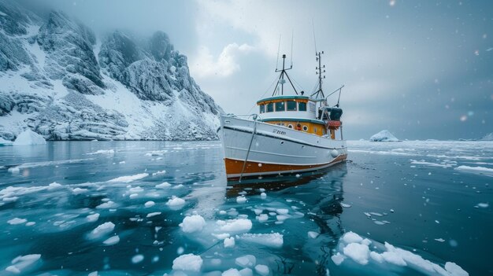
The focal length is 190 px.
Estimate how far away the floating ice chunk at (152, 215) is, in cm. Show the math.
Edge pixels: (146, 216), (161, 212)
Real span ~ 41.2 cm
Span in pixels = sqrt((161 - 146)**2 + (216 - 212)**2) = 16 px
Distance from the camera = focal length * real span / span in pixels = 190 * 41.2 / 16 = 489.3 cm
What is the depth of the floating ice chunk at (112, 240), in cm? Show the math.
Edge pixels: (103, 243), (119, 237)
Real span ~ 33.3 cm
Span in pixels = sqrt((119 - 103)**2 + (243 - 237)**2) = 17 px
Distance from the camera = focal length * real span / span in pixels = 190 * 33.3 / 17 = 372.2 cm
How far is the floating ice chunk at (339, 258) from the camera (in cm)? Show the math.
Edge pixels: (334, 263), (343, 254)
Real span ~ 20.9 cm
Span in pixels = sqrt((343 - 334)**2 + (263 - 254)**2) = 13 px
Distance from the camera = focal length * real span / span in pixels = 190 * 20.9 / 13 = 305.5 cm
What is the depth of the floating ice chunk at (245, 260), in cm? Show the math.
Edge pixels: (235, 260), (256, 260)
Real span ~ 34.7 cm
Span in pixels = 256 - 235 = 21 px
Distance from the camera = focal length * real span / span in pixels = 190 * 34.7 / 21 = 314.0 cm
